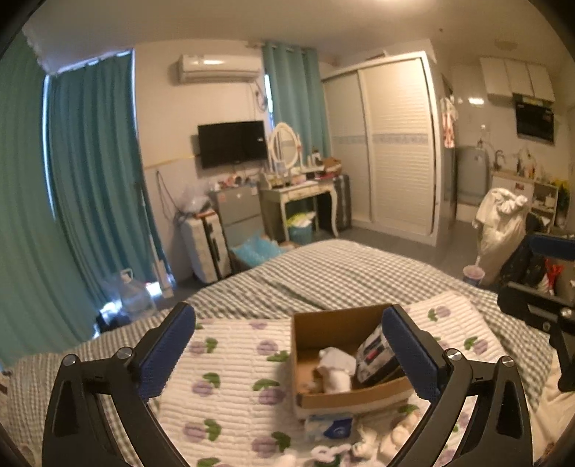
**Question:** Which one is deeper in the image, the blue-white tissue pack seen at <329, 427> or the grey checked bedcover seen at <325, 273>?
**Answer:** grey checked bedcover

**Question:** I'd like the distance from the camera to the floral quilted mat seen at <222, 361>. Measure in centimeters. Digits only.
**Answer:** 41.3

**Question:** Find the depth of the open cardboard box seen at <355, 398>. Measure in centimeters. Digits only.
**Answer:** 25.0

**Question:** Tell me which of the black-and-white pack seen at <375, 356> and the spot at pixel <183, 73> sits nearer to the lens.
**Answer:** black-and-white pack seen at <375, 356>

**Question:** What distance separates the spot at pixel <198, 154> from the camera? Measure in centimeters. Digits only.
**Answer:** 197.0

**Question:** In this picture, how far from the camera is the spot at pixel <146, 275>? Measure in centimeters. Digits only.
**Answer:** 189.1

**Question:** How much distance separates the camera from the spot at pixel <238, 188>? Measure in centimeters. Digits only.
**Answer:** 192.5

